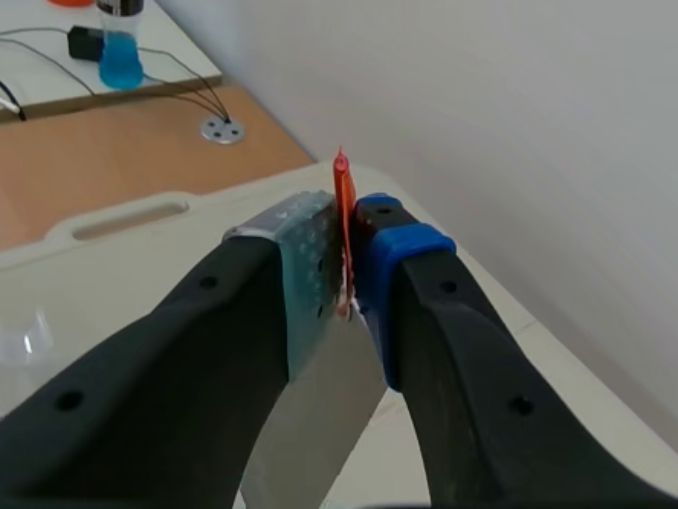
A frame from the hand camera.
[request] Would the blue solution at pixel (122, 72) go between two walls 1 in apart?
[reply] No.
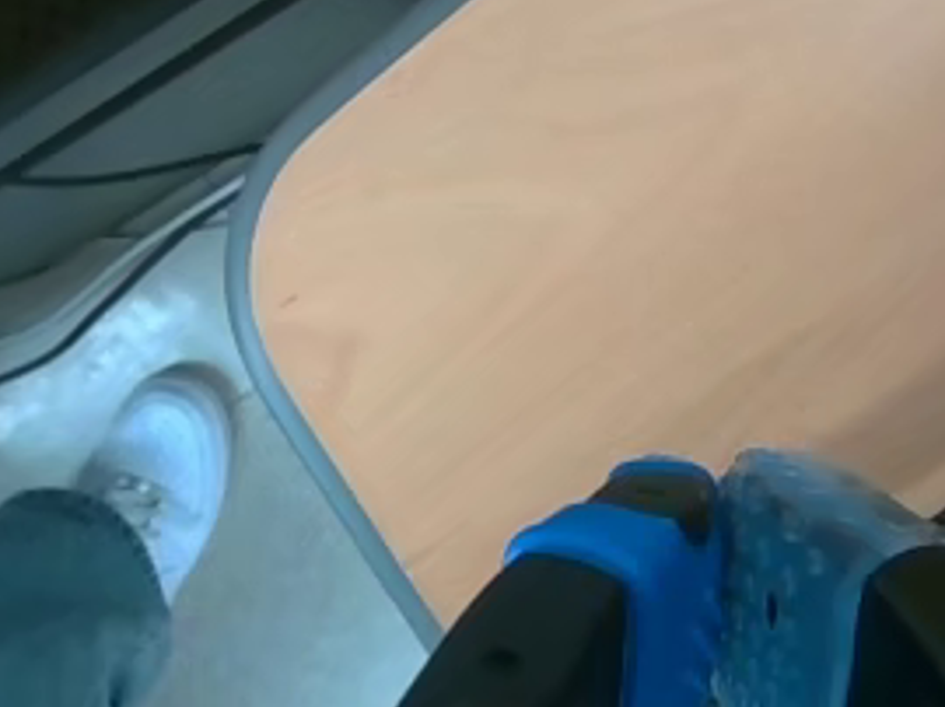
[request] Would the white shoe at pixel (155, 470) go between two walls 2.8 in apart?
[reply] No.
